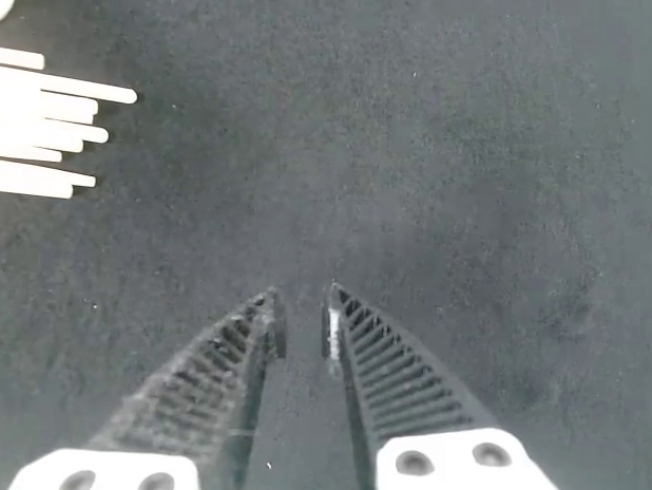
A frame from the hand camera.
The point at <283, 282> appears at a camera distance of 206 millimetres.
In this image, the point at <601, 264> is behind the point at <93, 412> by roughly 68 millimetres.
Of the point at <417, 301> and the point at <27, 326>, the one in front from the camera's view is the point at <27, 326>.
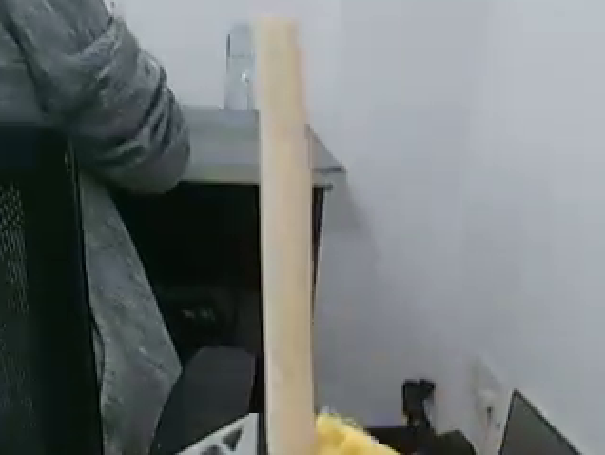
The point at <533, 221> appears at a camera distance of 1183 millimetres.
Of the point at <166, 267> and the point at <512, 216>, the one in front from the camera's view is the point at <512, 216>.
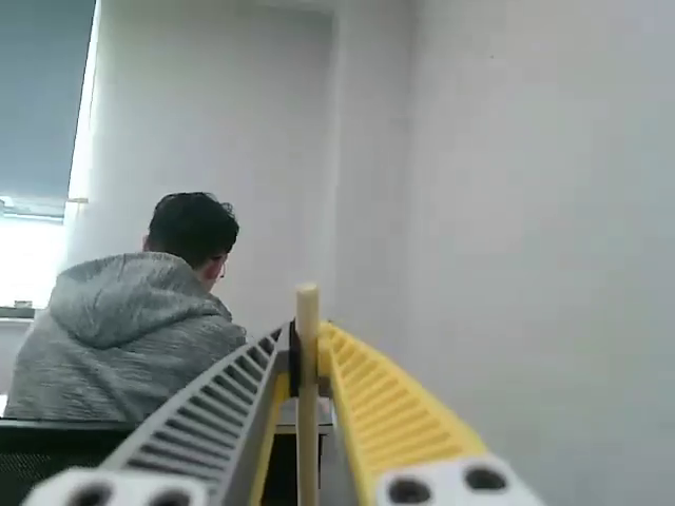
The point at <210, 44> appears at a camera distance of 1936 millimetres.
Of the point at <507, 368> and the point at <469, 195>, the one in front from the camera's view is the point at <507, 368>.
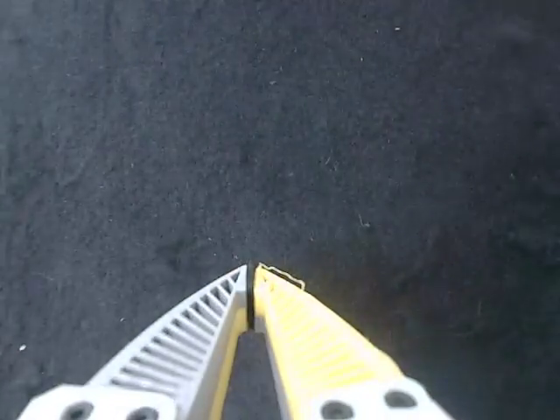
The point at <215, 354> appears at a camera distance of 91 millimetres.
